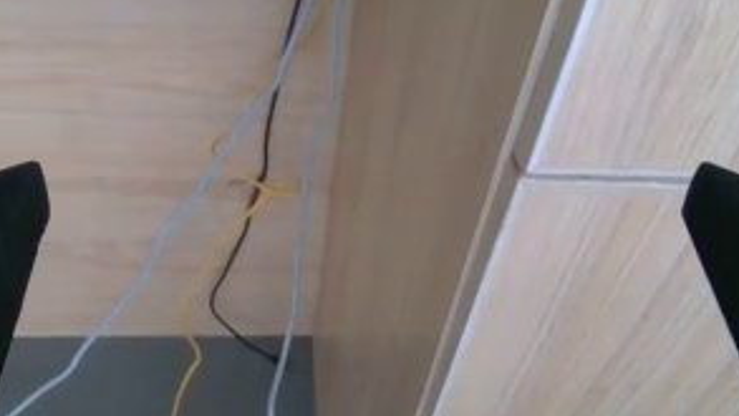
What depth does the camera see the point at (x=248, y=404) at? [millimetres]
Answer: 1070
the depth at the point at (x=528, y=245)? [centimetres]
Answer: 39.4
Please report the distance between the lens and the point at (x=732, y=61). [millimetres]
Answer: 344
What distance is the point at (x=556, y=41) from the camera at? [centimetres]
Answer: 34.0
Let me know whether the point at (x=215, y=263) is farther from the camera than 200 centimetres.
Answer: No
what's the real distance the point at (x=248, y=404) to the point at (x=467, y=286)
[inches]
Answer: 27.9
